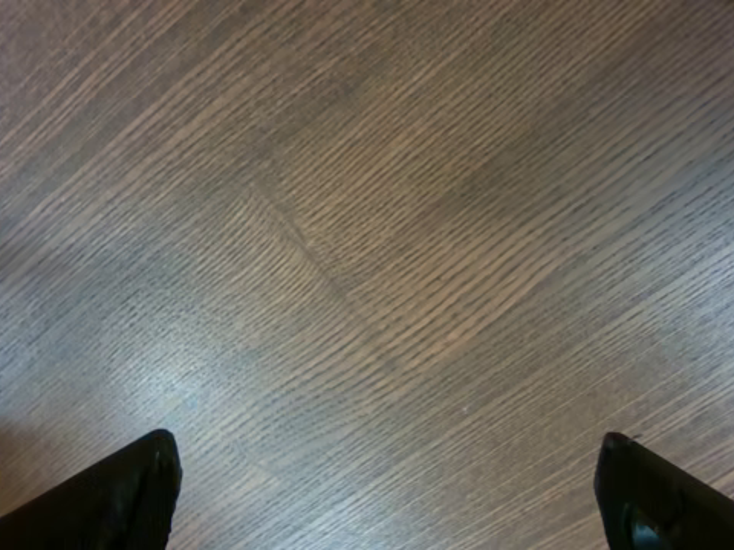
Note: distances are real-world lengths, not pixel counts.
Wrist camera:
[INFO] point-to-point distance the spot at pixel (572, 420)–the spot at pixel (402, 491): 79 mm
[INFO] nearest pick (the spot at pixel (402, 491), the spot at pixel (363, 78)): The spot at pixel (363, 78)
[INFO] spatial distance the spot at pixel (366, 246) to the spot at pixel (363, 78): 63 mm
